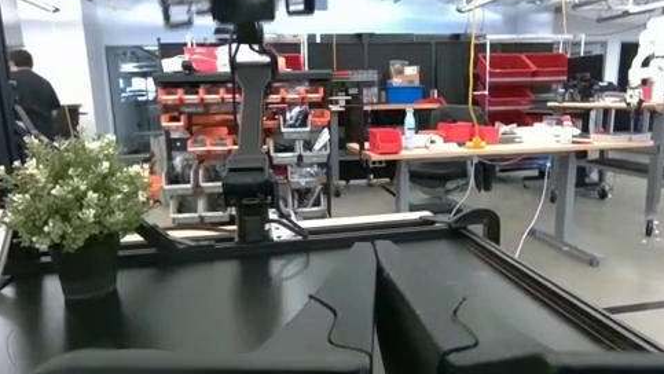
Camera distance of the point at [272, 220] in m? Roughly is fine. The camera is 0.7 metres from the point at [272, 220].
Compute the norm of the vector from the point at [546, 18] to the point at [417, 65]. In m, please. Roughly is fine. About 2.2 metres, straight-line.
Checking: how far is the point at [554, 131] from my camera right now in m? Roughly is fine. 2.6 metres from the camera.
